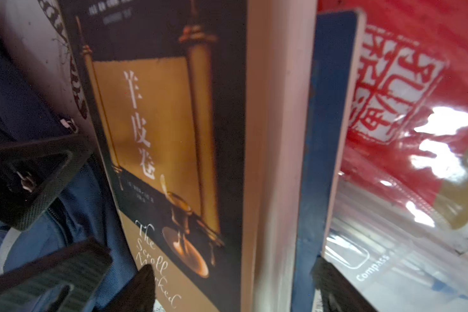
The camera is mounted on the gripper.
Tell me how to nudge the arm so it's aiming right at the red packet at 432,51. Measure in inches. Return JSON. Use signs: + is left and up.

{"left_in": -2.8, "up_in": 3.3}

